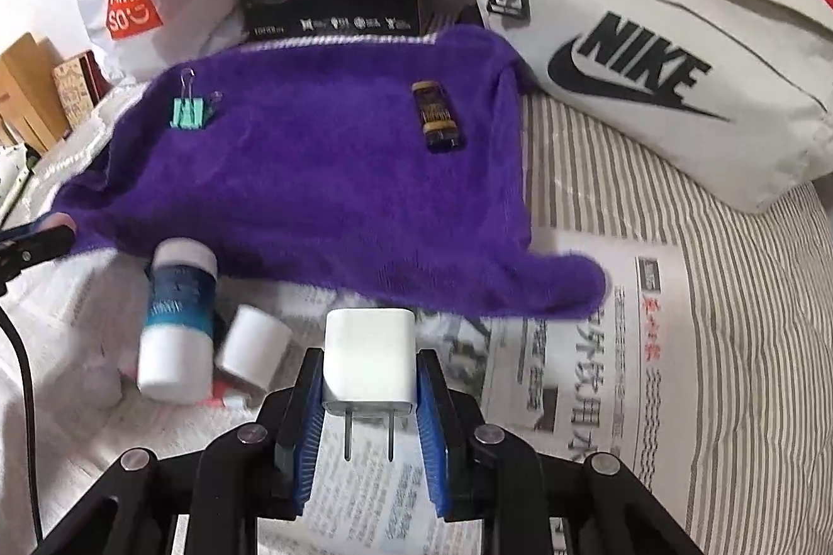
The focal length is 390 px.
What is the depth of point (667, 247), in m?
0.182
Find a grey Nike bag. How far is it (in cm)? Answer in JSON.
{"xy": [665, 41], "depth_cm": 16.6}
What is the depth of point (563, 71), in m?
0.240
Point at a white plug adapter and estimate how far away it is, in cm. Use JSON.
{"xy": [368, 359], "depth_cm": 10.7}
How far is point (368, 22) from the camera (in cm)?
36.1
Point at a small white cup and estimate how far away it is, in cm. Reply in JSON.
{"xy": [252, 351], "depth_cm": 16.7}
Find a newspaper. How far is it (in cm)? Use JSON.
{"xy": [647, 399], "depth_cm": 14.4}
